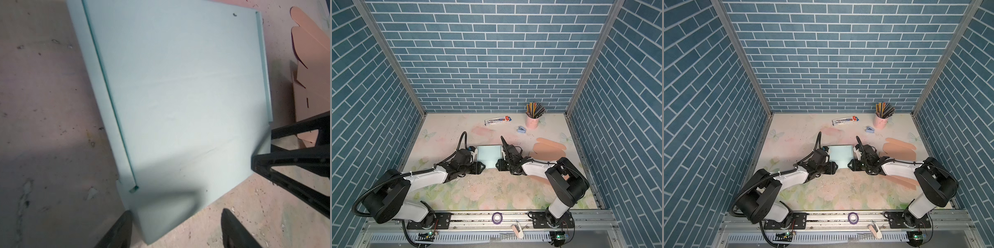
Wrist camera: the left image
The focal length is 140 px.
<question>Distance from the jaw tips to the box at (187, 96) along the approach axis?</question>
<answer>39 mm</answer>
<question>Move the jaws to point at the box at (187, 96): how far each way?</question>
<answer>right by 9 mm, then up by 66 mm</answer>
